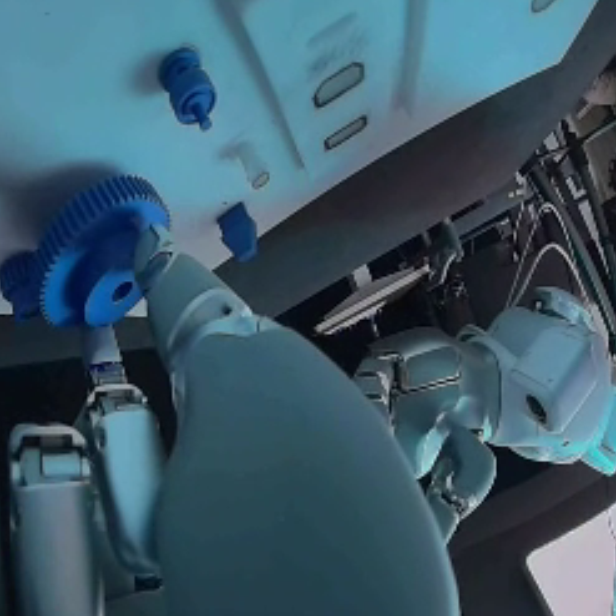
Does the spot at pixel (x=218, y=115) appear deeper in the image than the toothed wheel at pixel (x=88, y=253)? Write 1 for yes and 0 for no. 1
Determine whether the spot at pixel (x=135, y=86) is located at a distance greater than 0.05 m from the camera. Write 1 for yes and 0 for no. 1
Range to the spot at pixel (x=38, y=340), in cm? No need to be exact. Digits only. 19
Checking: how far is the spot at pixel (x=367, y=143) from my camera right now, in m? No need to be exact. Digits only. 0.20
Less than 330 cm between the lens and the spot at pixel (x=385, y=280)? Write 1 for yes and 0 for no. 1
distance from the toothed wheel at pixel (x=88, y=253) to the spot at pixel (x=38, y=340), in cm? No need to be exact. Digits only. 15
